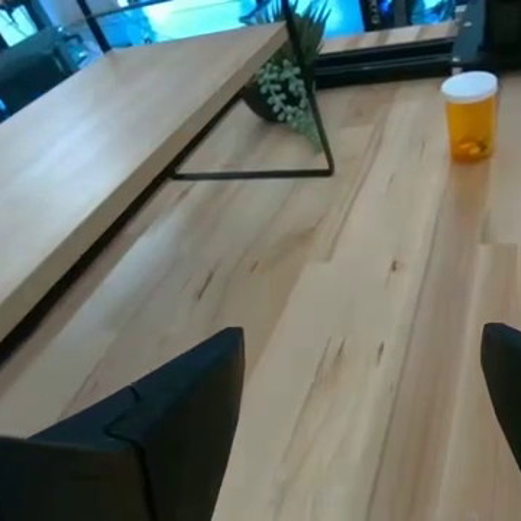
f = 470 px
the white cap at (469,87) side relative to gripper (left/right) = right
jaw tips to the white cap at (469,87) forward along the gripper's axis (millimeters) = 323
